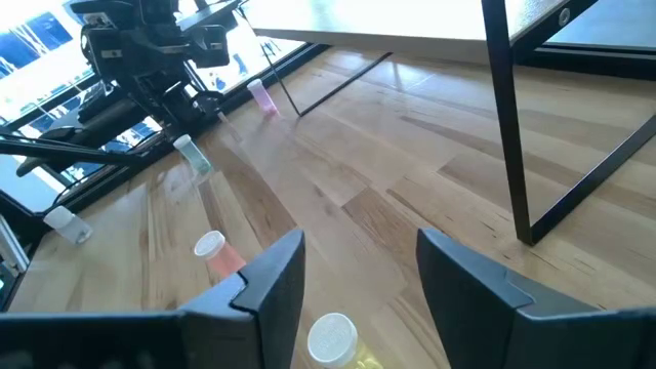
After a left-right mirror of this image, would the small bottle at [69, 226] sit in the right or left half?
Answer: right
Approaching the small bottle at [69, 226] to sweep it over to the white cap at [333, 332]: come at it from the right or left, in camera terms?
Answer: left
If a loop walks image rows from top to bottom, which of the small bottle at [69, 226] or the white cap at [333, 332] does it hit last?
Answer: the white cap
